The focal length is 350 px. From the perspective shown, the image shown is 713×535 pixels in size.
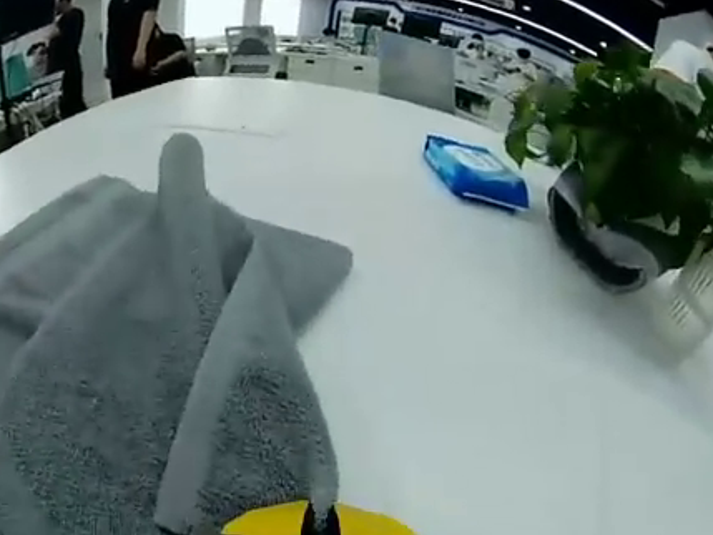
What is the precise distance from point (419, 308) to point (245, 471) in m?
0.167

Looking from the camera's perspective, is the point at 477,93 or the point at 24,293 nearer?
the point at 24,293

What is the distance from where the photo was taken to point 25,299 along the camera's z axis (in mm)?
143

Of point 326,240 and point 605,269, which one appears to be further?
point 605,269

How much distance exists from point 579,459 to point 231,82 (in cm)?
119.4

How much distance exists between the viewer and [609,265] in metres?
0.332

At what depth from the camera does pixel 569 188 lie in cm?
33.5

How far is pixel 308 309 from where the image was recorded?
8.55 inches

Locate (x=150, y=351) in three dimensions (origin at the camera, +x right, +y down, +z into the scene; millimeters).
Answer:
(-98, 37, 142)

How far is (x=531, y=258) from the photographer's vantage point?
34.1 cm

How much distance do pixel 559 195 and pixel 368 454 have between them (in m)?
0.369

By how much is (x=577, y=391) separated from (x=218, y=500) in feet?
0.787

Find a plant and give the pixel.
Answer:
(625, 130)

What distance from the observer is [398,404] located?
17.6cm

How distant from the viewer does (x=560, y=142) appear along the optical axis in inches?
13.53

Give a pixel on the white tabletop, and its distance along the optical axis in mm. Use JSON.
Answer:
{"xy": [517, 346], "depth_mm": 231}

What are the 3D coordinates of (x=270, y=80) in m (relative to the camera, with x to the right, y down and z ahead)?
(-0.255, -0.626, 1.009)

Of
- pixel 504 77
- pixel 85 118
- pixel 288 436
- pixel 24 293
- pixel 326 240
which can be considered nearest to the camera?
pixel 288 436

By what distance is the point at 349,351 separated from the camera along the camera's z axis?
0.199 m
